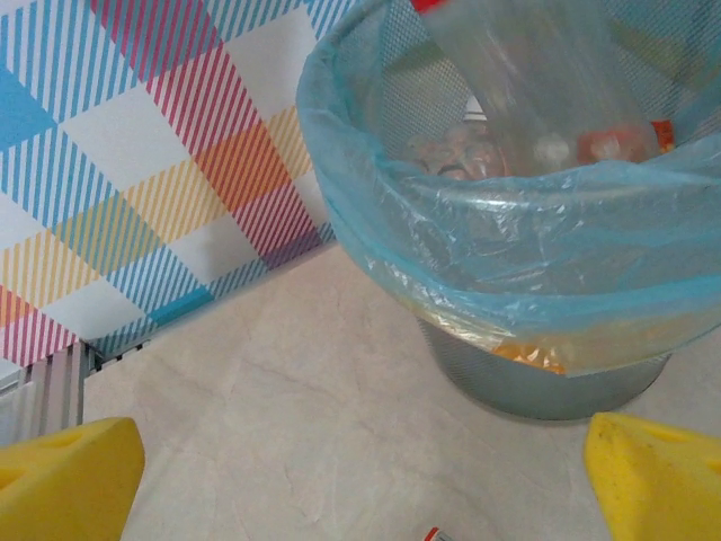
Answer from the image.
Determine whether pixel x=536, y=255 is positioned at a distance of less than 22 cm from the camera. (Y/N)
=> Y
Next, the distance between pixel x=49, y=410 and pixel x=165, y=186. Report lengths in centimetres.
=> The distance from pixel x=49, y=410 to pixel x=165, y=186 is 30.8 cm.
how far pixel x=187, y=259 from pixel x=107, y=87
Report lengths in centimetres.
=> Pixel x=187, y=259 and pixel x=107, y=87 are 22.6 cm apart.
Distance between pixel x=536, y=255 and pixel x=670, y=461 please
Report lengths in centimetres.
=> Measured in 3D, the distance from pixel x=536, y=255 to pixel x=670, y=461 is 9.7 cm.
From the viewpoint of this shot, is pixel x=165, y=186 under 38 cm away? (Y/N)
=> N
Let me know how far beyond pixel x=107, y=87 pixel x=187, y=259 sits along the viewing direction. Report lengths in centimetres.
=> The depth of pixel x=187, y=259 minus the depth of pixel x=107, y=87 comes out to 16.2 cm.
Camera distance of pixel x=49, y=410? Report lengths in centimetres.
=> The distance between the lens and pixel x=49, y=410 is 52.9 cm.
